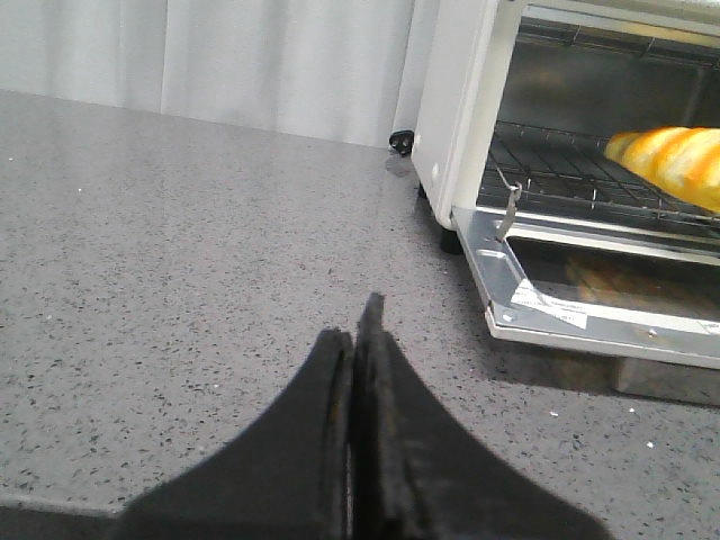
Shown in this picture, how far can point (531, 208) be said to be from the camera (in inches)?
16.94

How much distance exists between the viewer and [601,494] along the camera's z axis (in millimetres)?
221

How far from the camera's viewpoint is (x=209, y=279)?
1.108ft

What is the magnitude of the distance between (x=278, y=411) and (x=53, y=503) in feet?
0.47

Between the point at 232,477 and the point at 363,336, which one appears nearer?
the point at 232,477

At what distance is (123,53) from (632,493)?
0.73 m

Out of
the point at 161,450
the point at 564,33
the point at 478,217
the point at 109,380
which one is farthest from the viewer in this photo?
the point at 564,33

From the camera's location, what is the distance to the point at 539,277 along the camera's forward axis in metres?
0.41

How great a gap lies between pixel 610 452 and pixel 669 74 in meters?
0.46

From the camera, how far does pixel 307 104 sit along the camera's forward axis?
74.7 centimetres

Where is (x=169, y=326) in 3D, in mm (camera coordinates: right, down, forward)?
(-99, 42, 285)

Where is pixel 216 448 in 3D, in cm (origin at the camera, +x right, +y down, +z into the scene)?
(-5.5, 7.8, 21.2)

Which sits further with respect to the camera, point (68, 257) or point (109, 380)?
point (68, 257)

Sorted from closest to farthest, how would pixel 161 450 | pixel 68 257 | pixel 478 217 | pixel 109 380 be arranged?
pixel 161 450
pixel 109 380
pixel 68 257
pixel 478 217

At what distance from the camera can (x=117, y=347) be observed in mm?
263

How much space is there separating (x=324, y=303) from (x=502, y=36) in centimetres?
20.5

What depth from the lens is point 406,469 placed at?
0.07 m

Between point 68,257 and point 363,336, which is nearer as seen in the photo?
point 363,336

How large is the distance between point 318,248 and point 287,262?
0.04 meters

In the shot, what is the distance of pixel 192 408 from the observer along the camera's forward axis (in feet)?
0.76

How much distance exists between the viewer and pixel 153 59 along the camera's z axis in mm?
718

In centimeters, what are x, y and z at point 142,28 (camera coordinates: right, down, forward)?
(-27.7, -27.4, 70.4)

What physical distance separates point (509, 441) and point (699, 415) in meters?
0.12
